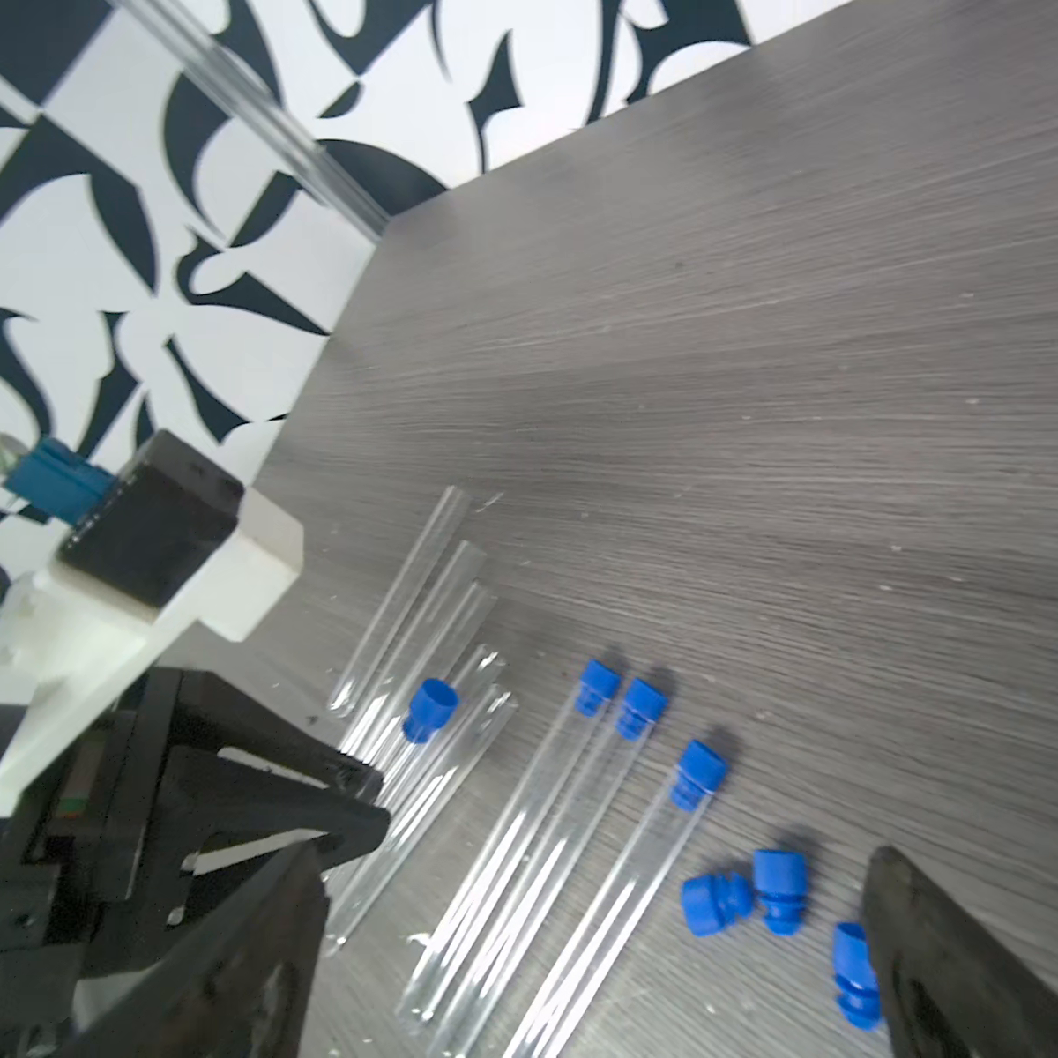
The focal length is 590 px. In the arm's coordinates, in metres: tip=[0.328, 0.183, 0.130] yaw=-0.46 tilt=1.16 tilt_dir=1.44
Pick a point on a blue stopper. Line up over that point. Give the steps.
Blue stopper: at (778, 868)
Spot straight below the gripper: (854, 914)
Error right in the picture ≈ -0.017 m
Error up in the picture ≈ 0.011 m
Picture right, in the arm's axes = (cos(yaw), sin(yaw)) = (cos(-0.46), sin(-0.46)) = (0.896, -0.444)
Picture up, in the arm's axes = (-sin(yaw), cos(yaw)) = (0.444, 0.896)
Move = error right × picture right + error up × picture up = -0.017 × (0.896, -0.444) + 0.011 × (0.444, 0.896) = (-0.010, 0.017) m
Goal = tip + move = (0.328, 0.183) + (-0.010, 0.017) = (0.318, 0.200) m
Length of the move = √((-0.010)² + 0.017²) = 0.01972 m
Already lined up (within 0.02 m)? 0.01972 < 0.02, so yes
